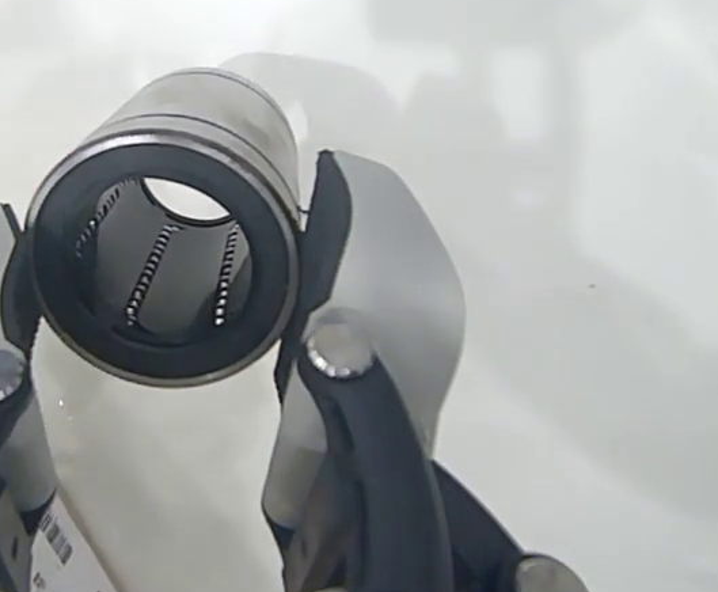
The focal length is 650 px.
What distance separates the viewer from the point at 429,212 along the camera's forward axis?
21.8 centimetres

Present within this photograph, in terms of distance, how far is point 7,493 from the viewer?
3.08 inches

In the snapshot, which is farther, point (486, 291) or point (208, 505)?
point (208, 505)

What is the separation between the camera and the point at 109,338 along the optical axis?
0.359ft

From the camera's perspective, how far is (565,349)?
23.7 cm

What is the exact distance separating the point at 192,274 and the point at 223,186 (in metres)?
0.033

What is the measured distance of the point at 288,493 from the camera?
0.096 metres

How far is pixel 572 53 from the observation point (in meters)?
0.193

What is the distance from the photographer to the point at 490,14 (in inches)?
7.44

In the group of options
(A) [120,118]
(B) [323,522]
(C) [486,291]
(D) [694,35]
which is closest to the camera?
(B) [323,522]

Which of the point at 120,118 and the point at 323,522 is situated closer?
the point at 323,522

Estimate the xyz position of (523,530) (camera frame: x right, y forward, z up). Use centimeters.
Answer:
(5.9, 27.4, -8.8)

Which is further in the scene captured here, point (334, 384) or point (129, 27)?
point (129, 27)

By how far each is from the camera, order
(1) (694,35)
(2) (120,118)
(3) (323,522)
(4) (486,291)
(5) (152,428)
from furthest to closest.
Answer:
(5) (152,428) > (4) (486,291) > (1) (694,35) > (2) (120,118) > (3) (323,522)

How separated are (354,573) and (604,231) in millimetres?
171

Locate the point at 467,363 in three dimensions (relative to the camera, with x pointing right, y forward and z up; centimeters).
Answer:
(3.5, 24.2, -2.3)

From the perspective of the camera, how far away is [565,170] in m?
0.209

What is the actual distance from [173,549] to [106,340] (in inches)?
8.86

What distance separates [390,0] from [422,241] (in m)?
0.115

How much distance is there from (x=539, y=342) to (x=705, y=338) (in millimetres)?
49

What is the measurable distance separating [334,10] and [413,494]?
0.510 feet

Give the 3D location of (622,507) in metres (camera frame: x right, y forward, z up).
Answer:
(0.090, 0.264, -0.074)

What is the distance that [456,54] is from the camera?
0.195 metres
